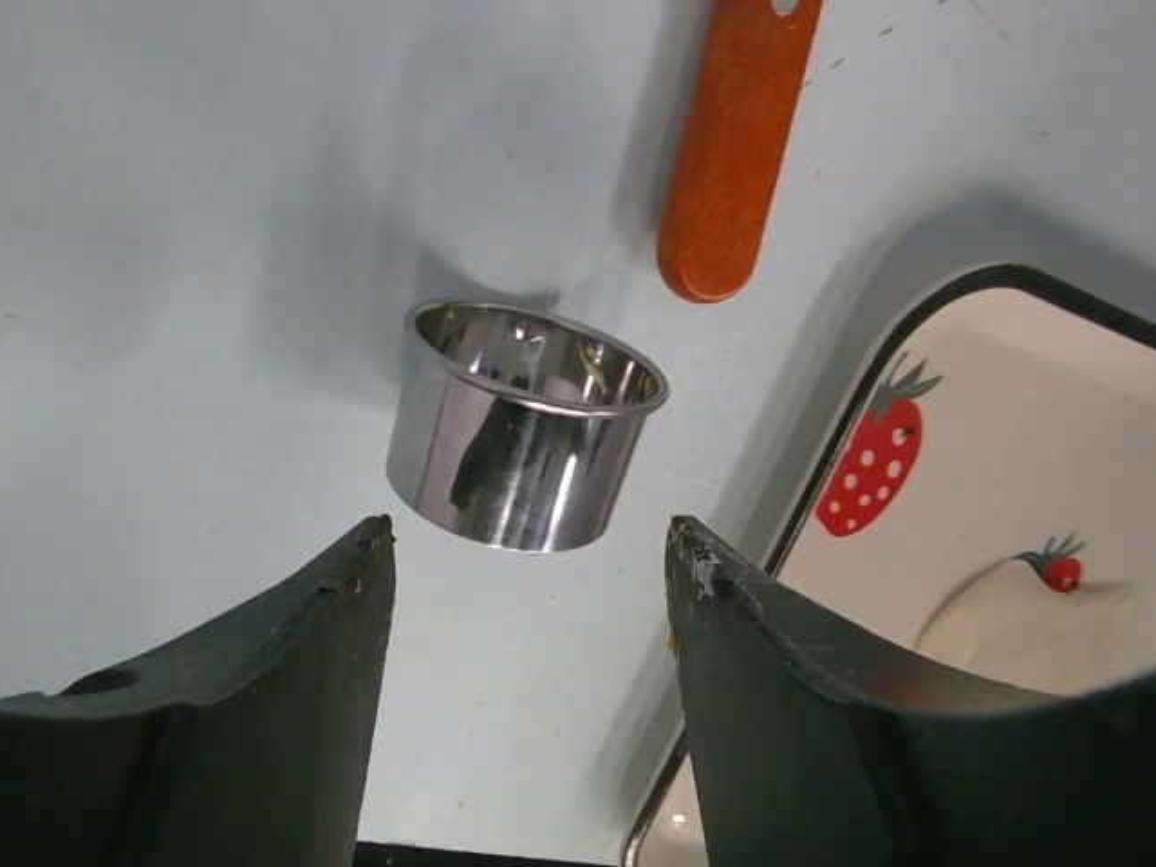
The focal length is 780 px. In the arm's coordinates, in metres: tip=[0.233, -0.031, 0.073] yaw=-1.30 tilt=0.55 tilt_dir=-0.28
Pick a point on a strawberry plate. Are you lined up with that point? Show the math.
Strawberry plate: at (1030, 416)
Where the gripper would land: (508, 501)
Gap right in the image ≈ 0.205 m
Gap up in the image ≈ -0.027 m, ignoring height (the point only appears above the landing spot because of the viewpoint)
Image right, in the arm's axes = (cos(yaw), sin(yaw)) = (cos(-1.30), sin(-1.30)) = (0.267, -0.964)
Image up, in the arm's axes = (-sin(yaw), cos(yaw)) = (0.964, 0.267)
Move = gap right × image right + gap up × image up = 0.205 × (0.267, -0.964) + (-0.027) × (0.964, 0.267) = (0.029, -0.205) m
Goal = tip + move = (0.233, -0.031) + (0.029, -0.205) = (0.262, -0.236) m
Length of the move = √(0.029² + (-0.205)²) = 0.207 m
Lined up (within 0.02 m)? 0.207 ≥ 0.02, so no
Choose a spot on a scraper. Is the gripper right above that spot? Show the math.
Scraper: at (732, 154)
Where the gripper would land: (508, 501)
Gap right in the image ≈ 0.067 m
Gap up in the image ≈ 0.065 m
Image right, in the arm's axes = (cos(yaw), sin(yaw)) = (cos(-1.30), sin(-1.30)) = (0.267, -0.964)
Image up, in the arm's axes = (-sin(yaw), cos(yaw)) = (0.964, 0.267)
Move = gap right × image right + gap up × image up = 0.067 × (0.267, -0.964) + 0.065 × (0.964, 0.267) = (0.081, -0.047) m
Goal = tip + move = (0.233, -0.031) + (0.081, -0.047) = (0.314, -0.078) m
Length of the move = √(0.081² + (-0.047)²) = 0.094 m
Lined up (within 0.02 m)? 0.094 ≥ 0.02, so no
